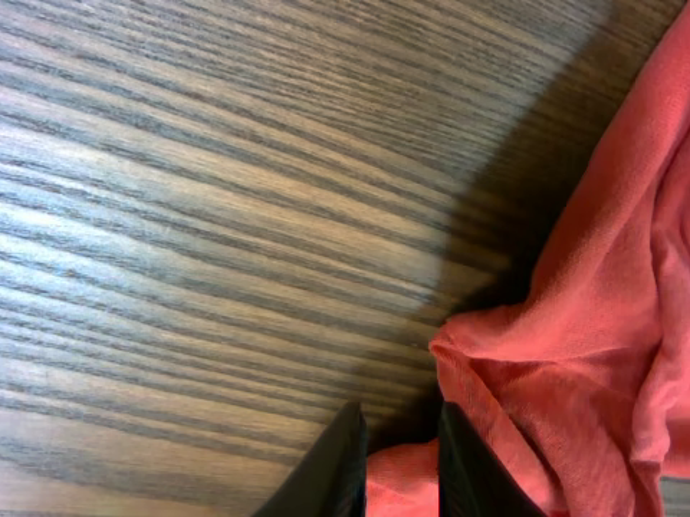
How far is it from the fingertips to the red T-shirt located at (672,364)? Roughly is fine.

0.10 m

